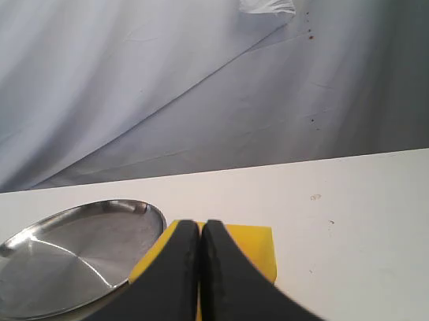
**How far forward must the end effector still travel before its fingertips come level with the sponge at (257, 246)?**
23.5cm or so.

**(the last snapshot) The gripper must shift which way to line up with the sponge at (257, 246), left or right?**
Confirmed: right.

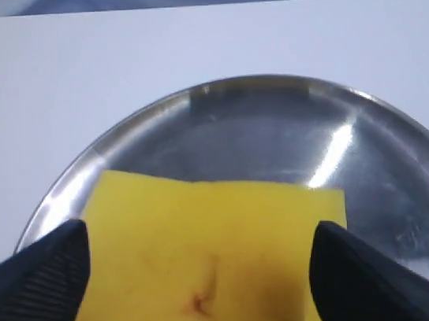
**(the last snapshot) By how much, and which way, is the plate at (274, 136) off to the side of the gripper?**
For the plate at (274, 136): 5.5cm to the right.

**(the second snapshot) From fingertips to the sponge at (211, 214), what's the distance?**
Around 5.6cm to the sponge at (211, 214).

